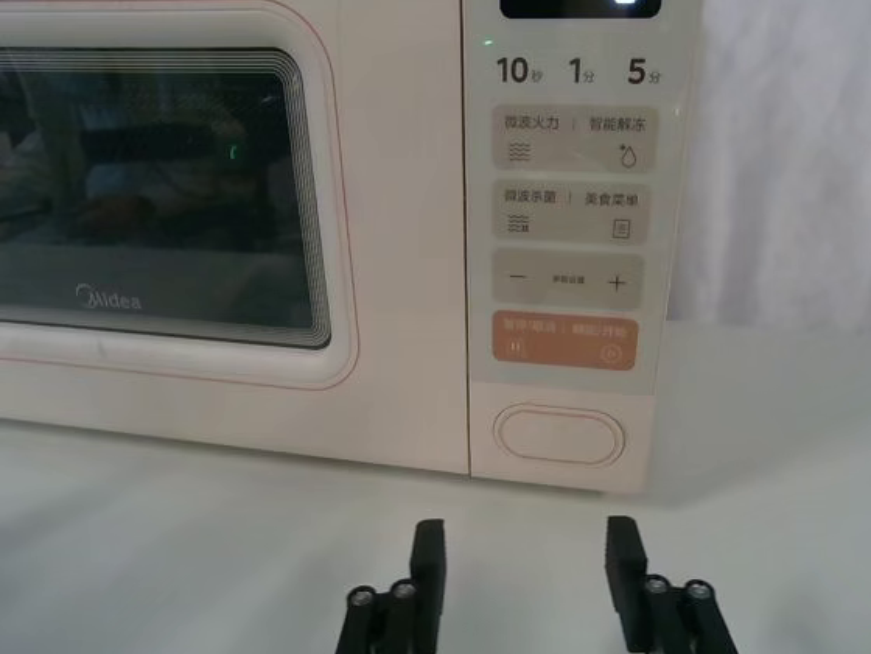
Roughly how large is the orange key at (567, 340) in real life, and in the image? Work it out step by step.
Actual size ≈ 5.8 cm
Endpoints: (492, 334), (636, 346)
Size in pixels = √((636 − 492)² + (346 − 334)²) = 144 px
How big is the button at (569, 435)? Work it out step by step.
Actual size ≈ 5.6 cm
Endpoints: (494, 428), (622, 441)
Size in pixels = √((622 − 494)² + (441 − 428)²) = 129 px
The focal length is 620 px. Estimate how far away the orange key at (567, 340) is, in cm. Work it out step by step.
Depth = focal length × actual size ÷ size in pixels = 620 × 5.8 ÷ 144 = 25.0 cm
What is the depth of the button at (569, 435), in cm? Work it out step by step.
Depth = focal length × actual size ÷ size in pixels = 620 × 5.6 ÷ 129 = 26.9 cm
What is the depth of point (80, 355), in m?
0.30
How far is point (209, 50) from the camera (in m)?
0.23
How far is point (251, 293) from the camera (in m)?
0.28
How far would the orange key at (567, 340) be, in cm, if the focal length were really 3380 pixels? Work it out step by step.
Depth = focal length × actual size ÷ size in pixels = 3380 × 5.8 ÷ 144 = 136.1 cm
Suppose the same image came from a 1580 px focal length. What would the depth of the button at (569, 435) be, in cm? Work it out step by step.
Depth = focal length × actual size ÷ size in pixels = 1580 × 5.6 ÷ 129 = 68.6 cm
